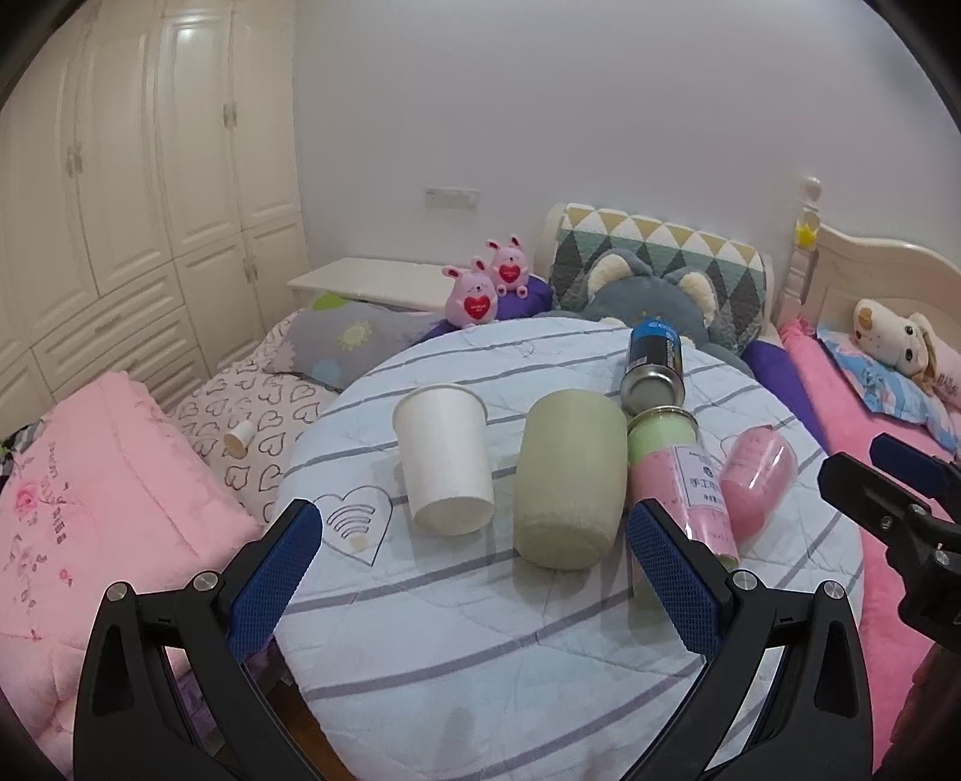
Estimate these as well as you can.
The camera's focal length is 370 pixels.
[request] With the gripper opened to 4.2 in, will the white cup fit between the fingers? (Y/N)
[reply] Y
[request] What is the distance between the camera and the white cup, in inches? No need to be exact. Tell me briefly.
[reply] In camera coordinates, the white cup has a depth of 9 in.
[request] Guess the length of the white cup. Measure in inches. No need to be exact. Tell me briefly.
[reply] Judging from the image, the white cup is about 4 in long.
